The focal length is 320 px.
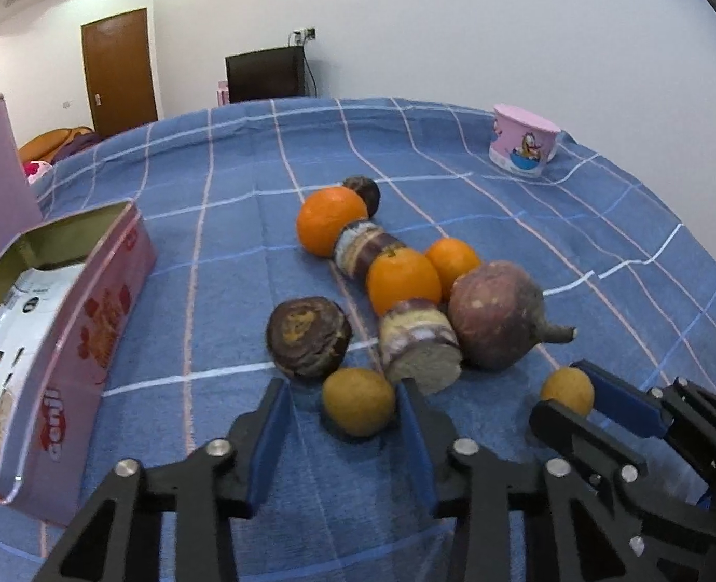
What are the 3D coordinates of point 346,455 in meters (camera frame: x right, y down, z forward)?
(-0.004, 0.063, 0.109)

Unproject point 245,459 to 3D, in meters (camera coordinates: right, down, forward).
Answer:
(-0.029, 0.044, 0.070)

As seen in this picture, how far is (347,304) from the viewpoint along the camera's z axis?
6.80 inches

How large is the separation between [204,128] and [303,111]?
0.442 ft

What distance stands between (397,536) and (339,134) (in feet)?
1.379

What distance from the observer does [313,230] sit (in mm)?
186

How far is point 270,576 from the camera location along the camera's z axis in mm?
71

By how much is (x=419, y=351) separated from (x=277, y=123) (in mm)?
370

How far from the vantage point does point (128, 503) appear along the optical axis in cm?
4.5

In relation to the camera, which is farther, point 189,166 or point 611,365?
point 189,166

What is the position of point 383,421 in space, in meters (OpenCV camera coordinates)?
(0.010, 0.048, 0.109)

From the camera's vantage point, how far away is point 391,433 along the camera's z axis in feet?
0.386

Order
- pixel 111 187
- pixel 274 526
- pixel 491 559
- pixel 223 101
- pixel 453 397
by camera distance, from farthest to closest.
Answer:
pixel 223 101 → pixel 111 187 → pixel 453 397 → pixel 274 526 → pixel 491 559

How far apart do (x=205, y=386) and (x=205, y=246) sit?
0.118m

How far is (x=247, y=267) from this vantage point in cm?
19.1

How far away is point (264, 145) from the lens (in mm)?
359

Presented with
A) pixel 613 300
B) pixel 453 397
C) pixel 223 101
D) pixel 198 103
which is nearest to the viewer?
pixel 453 397

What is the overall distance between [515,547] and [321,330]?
119 mm

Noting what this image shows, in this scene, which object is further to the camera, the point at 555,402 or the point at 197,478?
the point at 555,402

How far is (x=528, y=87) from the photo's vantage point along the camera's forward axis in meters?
0.796

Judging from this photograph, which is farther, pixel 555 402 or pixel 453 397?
pixel 453 397

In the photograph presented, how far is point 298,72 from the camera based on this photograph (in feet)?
4.269

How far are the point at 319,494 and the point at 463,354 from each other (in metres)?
0.084
